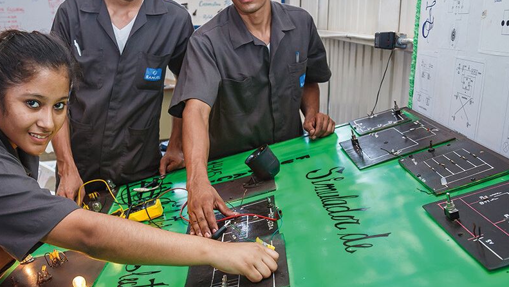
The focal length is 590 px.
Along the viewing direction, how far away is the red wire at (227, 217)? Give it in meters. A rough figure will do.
Close to 1.16 meters.

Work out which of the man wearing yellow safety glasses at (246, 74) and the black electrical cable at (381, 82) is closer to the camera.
the man wearing yellow safety glasses

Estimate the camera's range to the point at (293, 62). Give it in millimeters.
It's about 1655 millimeters away.

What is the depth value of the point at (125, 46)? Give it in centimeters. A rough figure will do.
The point at (125, 46) sits about 167 centimeters away.

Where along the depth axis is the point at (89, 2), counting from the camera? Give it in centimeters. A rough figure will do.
Roughly 169 centimeters from the viewpoint.

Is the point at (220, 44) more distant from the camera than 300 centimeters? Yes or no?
no

